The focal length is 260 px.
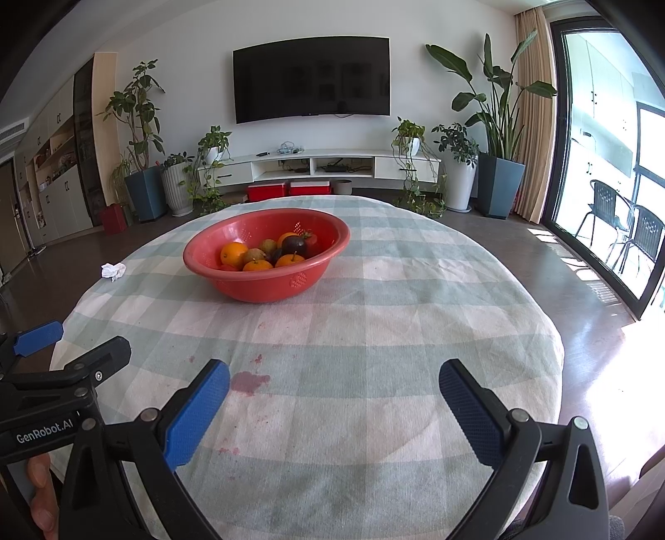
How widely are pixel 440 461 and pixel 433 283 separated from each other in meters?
0.21

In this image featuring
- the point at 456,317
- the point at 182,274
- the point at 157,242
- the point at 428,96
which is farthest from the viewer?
the point at 428,96

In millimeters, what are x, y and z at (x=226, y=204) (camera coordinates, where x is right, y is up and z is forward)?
(-936, 740, 2005)

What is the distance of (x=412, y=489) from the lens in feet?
0.39

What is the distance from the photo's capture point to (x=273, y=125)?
190.3cm

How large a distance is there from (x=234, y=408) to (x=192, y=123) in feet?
8.80

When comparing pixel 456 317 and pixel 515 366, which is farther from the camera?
pixel 456 317

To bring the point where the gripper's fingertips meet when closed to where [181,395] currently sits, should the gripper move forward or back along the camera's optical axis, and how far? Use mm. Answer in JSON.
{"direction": "back", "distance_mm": 54}

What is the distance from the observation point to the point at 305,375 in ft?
0.65

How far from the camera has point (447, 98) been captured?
1.62 metres

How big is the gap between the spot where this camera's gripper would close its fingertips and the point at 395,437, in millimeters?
81

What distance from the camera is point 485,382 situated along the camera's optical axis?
0.18 meters

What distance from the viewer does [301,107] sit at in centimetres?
177.0

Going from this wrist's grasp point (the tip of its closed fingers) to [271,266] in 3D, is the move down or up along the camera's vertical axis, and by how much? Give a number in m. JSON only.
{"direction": "up", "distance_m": 0.063}

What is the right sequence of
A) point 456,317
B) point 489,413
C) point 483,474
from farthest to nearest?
point 456,317
point 483,474
point 489,413

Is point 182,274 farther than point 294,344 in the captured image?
Yes

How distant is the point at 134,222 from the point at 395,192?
281.3 centimetres

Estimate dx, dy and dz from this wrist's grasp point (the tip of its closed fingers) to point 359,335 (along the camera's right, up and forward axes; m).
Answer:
(0.023, -0.007, 0.104)

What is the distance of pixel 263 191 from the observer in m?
2.10

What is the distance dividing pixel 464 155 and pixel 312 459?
2.15 meters

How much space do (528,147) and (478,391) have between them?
105.65 inches

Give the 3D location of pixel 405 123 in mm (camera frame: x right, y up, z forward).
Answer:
(568, 1300, 1650)

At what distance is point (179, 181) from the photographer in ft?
6.09

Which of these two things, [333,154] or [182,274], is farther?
[333,154]

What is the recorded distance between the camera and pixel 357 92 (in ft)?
5.46

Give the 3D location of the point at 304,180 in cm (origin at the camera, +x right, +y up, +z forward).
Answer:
(-24.8, 94.2, 207.2)

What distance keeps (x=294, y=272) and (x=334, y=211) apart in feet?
1.07
